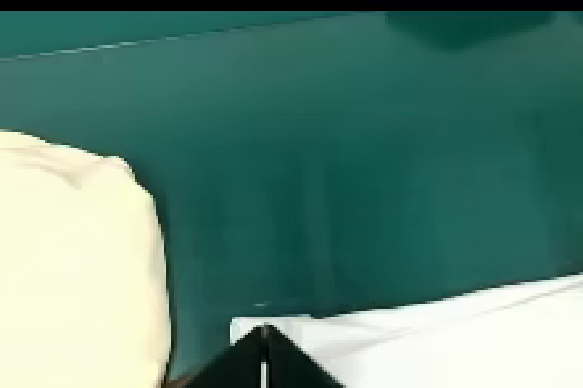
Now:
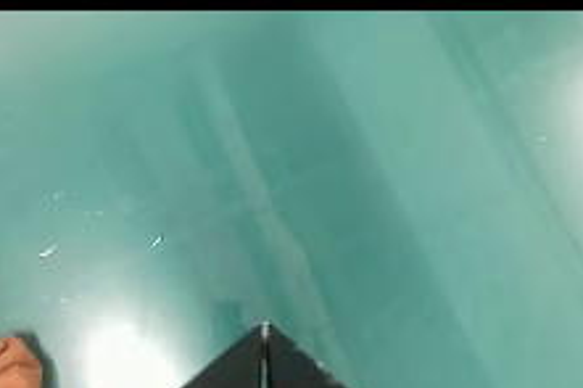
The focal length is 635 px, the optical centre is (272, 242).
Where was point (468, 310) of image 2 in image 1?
out of view
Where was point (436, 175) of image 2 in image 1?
out of view
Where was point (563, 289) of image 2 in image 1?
out of view
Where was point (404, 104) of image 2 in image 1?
out of view
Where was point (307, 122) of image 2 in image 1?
[525, 260]
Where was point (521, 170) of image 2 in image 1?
out of view
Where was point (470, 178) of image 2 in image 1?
out of view
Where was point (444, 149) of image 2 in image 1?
out of view
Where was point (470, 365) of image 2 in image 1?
out of view
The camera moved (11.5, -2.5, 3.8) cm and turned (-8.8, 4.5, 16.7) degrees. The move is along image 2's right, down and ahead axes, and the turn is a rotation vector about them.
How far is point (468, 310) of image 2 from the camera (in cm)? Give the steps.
Same point in image 1: out of view, so can't triangulate
Depth ≈ 43.0 cm
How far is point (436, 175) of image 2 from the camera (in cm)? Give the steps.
Same point in image 1: out of view, so can't triangulate
Depth ≈ 44.5 cm
